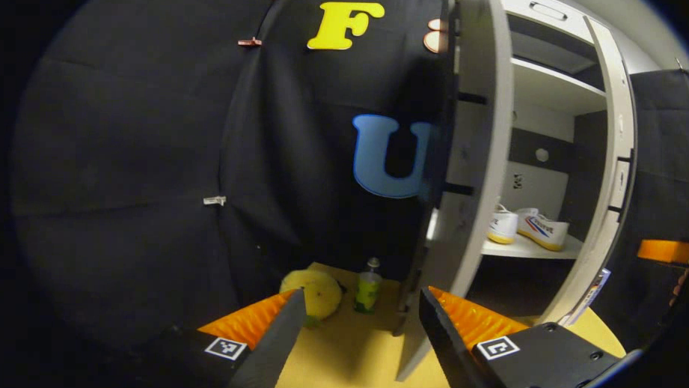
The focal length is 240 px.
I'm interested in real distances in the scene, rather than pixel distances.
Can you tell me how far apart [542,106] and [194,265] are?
4.577 ft

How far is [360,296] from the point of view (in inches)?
24.14

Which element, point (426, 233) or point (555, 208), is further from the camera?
point (555, 208)

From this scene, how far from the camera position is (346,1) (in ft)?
2.320

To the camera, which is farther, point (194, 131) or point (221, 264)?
point (221, 264)

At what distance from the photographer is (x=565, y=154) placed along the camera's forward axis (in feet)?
1.739

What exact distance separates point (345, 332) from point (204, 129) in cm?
82.9

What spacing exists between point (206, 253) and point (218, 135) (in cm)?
51.6

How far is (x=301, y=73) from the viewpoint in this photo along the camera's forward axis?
79.8 centimetres

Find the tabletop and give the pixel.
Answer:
[348,387]

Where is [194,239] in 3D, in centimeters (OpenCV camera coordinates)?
(-56.0, 19.7, 75.4)

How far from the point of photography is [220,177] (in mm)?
831

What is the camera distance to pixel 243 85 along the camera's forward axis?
0.780 m

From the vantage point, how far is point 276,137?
0.843 m

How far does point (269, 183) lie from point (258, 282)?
0.510 meters

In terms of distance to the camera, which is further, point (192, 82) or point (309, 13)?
point (309, 13)

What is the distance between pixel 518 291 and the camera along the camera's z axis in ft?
1.646

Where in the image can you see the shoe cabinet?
[542, 95]

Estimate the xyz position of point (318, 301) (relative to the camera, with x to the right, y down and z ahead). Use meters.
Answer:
(-0.070, 0.304, 0.541)
